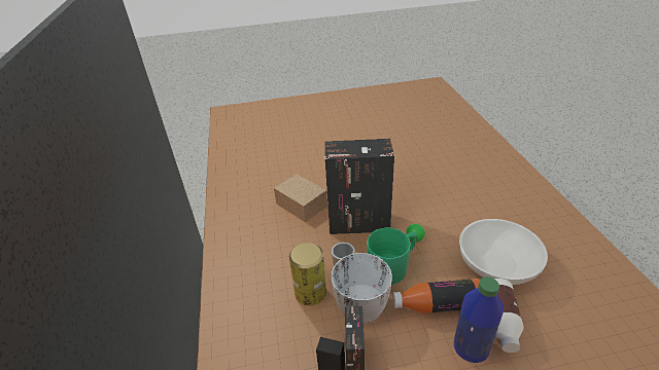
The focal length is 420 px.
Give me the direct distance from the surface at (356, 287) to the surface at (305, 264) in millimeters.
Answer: 154
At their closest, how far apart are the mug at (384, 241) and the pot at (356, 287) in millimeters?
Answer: 7
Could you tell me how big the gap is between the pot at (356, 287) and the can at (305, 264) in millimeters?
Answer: 19
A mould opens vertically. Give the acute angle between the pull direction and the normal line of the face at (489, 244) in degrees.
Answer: 26
